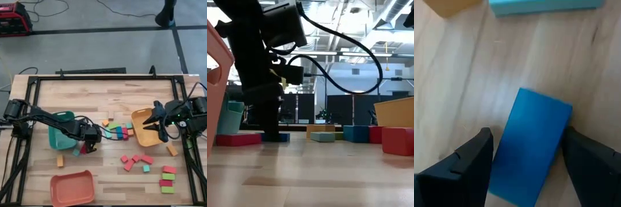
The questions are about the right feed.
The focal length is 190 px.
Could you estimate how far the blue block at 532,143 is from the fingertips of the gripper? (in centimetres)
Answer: 1.6 centimetres.
